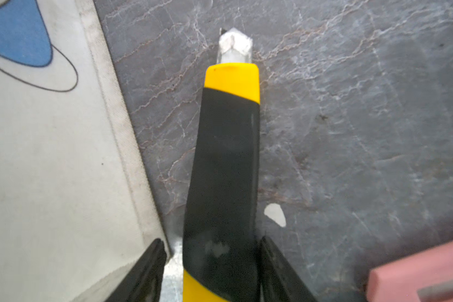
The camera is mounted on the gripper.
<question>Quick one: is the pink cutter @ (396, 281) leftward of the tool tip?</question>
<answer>nope</answer>
